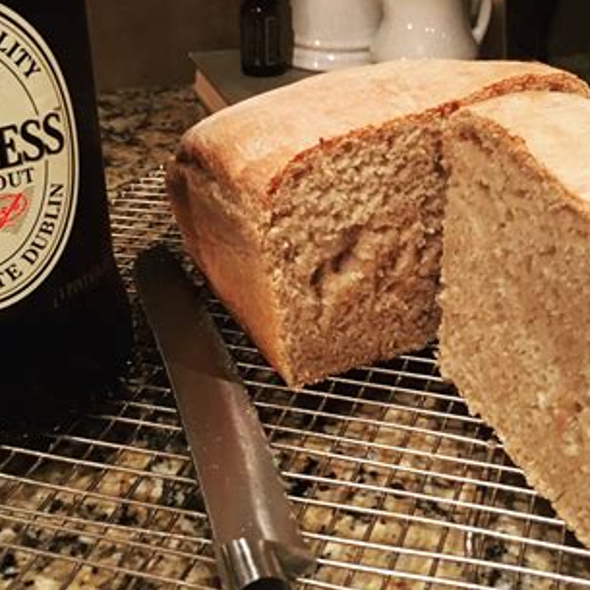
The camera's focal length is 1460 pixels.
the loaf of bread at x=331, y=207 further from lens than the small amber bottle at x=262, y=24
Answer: no
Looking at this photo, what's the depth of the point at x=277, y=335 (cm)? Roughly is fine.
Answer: 65cm
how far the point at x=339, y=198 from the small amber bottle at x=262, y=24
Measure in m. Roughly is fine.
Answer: 0.29m
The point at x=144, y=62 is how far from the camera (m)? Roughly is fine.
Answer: 1.01m
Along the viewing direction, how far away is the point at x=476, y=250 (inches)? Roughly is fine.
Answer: 25in
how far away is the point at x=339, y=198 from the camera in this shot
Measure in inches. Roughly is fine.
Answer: 26in
